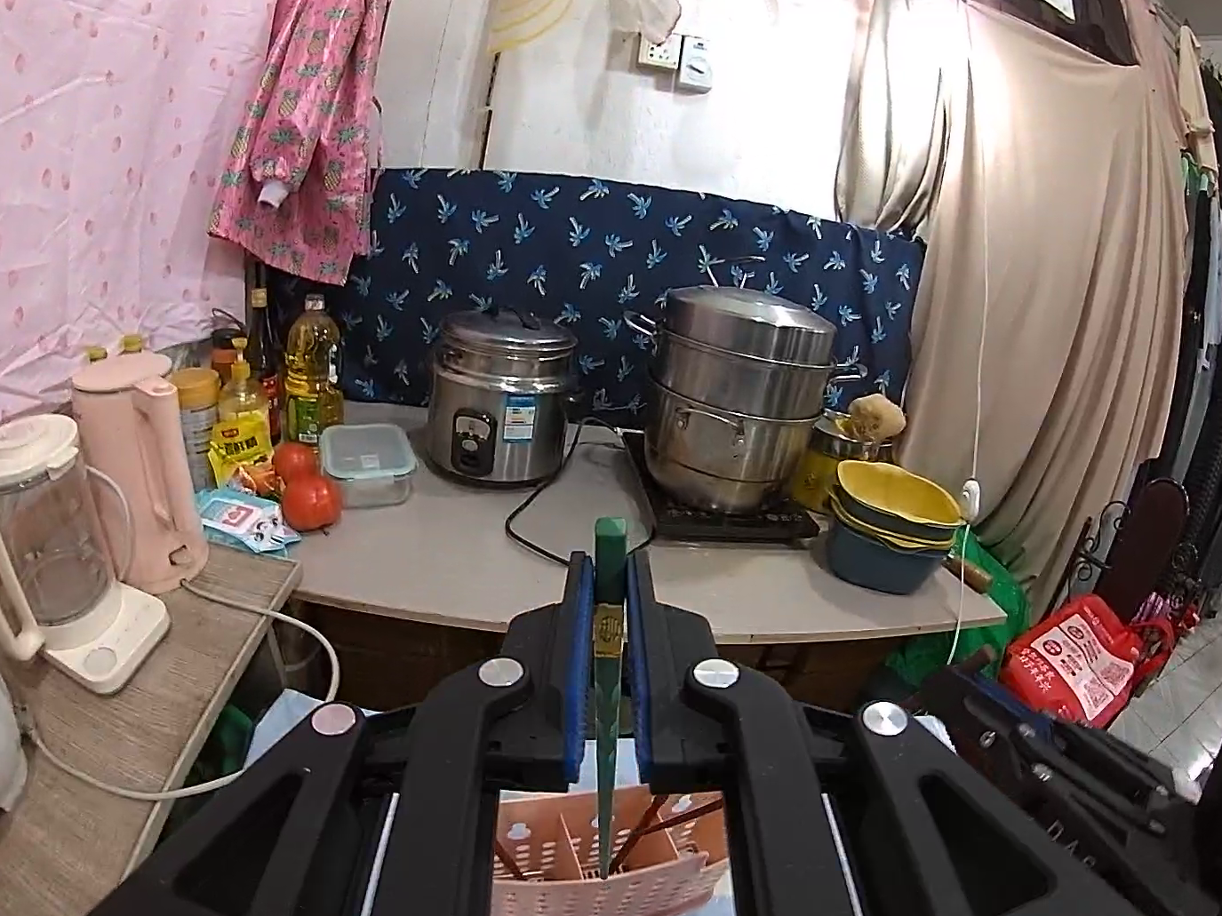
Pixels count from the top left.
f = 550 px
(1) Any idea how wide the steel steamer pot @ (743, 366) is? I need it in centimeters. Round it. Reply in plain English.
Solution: Measured across, the steel steamer pot @ (743, 366) comes to 29 cm.
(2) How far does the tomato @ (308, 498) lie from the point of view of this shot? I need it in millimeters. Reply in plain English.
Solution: The z-distance from the camera to the tomato @ (308, 498) is 663 mm.
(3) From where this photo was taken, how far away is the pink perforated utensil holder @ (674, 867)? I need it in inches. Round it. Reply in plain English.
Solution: The range from the camera to the pink perforated utensil holder @ (674, 867) is 10 in.
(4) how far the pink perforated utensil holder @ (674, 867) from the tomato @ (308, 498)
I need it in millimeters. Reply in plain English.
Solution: In the real scene, the pink perforated utensil holder @ (674, 867) and the tomato @ (308, 498) are separated by 635 mm, point to point.
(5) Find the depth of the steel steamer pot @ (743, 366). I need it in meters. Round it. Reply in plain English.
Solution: The range from the camera to the steel steamer pot @ (743, 366) is 0.75 m.
